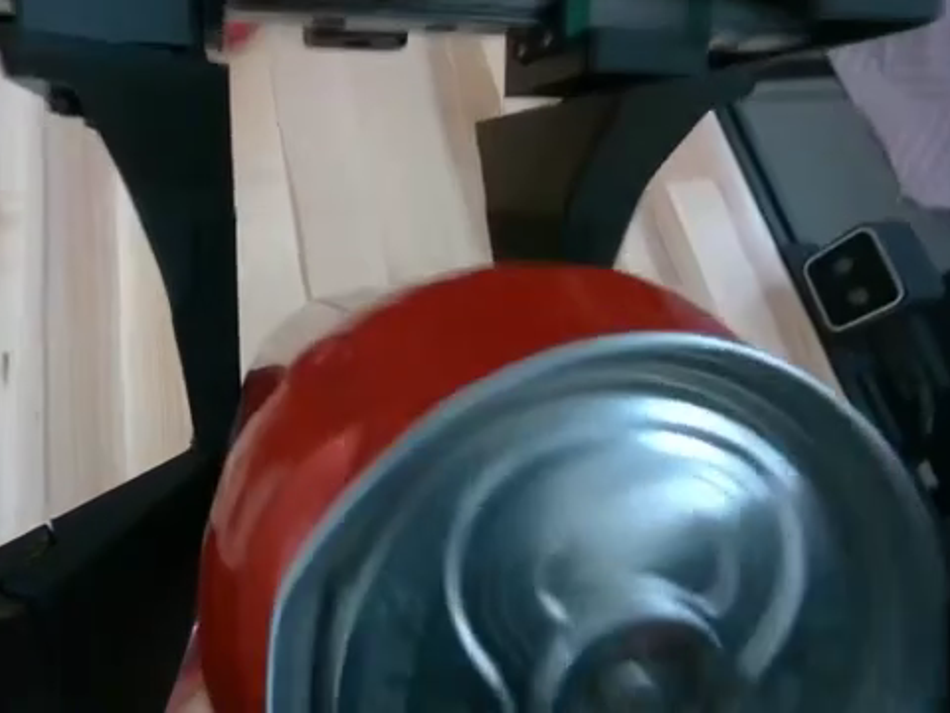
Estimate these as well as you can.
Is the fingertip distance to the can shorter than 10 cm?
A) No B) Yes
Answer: B
